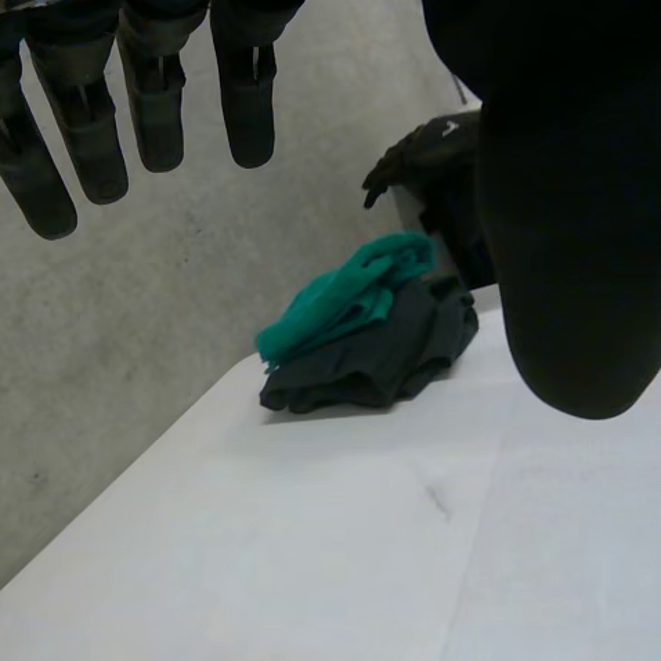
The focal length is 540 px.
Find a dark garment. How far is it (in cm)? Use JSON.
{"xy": [375, 367], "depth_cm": 53.2}
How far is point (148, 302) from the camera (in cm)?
89.3
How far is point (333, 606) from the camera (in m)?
0.354
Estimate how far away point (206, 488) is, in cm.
59.6
